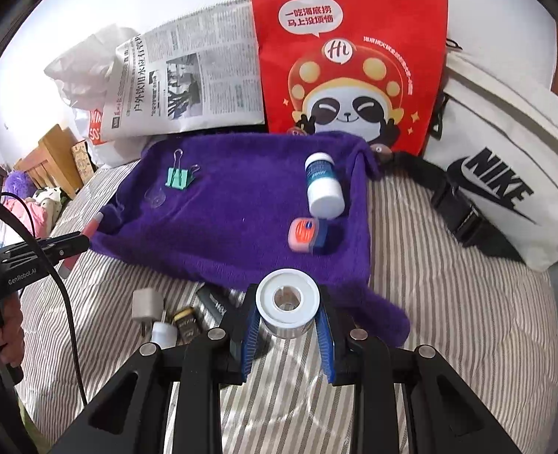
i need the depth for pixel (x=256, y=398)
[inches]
Approx. 5.4 inches
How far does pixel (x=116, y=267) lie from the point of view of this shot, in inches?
Approx. 9.0 inches
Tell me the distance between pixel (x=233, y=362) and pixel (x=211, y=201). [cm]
Approx. 23.0 centimeters
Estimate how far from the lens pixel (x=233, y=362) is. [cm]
Approx. 6.4 centimeters
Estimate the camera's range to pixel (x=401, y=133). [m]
Approx. 0.251 meters
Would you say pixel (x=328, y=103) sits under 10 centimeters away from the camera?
No
